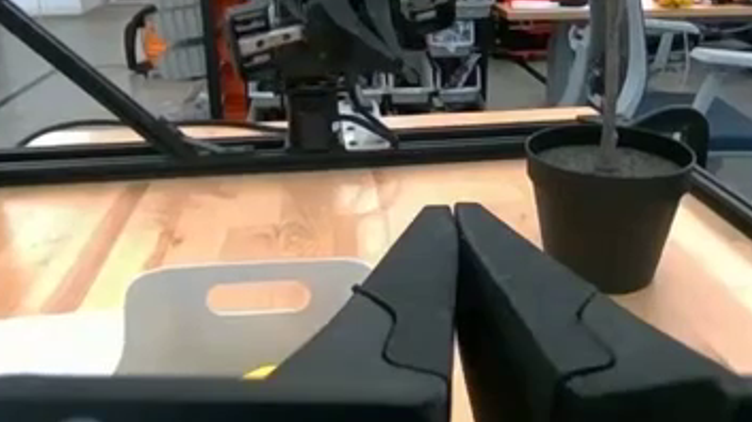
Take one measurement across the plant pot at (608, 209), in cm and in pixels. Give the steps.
Actual span: about 9.7 cm
Edge pixels: (532, 184), (669, 224)
Span in the image = sqrt((669 - 532)^2 + (224 - 184)^2) = 143 px
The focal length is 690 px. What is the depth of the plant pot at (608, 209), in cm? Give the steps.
Distance from the camera = focal length * actual span / span in the image = 690 * 9.7 / 143 = 46.8 cm
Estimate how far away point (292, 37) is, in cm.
52.4
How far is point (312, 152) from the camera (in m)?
0.744
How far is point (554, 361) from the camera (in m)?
0.060
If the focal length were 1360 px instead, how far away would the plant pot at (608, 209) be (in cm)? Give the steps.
Distance from the camera = focal length * actual span / span in the image = 1360 * 9.7 / 143 = 92.3 cm
